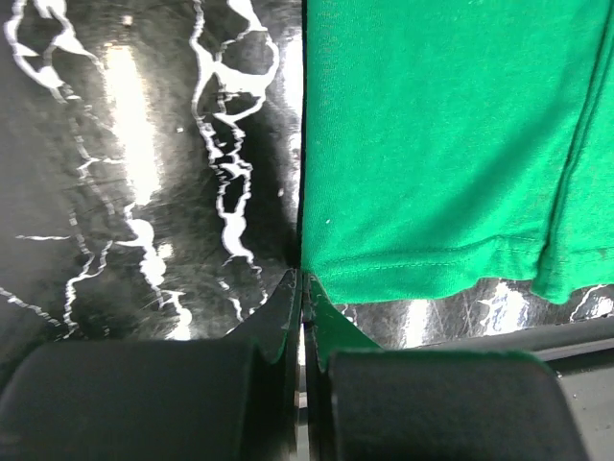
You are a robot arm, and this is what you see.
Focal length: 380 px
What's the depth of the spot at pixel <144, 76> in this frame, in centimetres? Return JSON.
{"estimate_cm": 11.3}
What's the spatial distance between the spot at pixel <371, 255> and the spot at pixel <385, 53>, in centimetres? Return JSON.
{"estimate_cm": 7.6}
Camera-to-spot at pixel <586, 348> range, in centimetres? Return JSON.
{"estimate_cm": 23.1}
